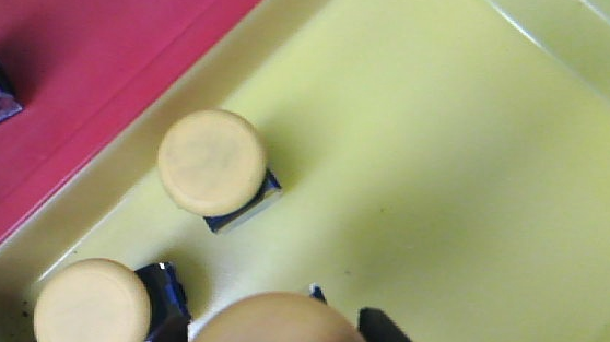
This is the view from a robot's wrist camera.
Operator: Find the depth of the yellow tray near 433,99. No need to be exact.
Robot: Approximately 0.26 m
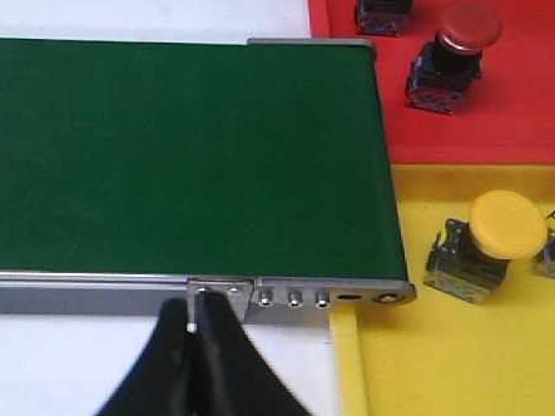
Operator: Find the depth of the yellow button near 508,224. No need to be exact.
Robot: Approximately 0.30 m
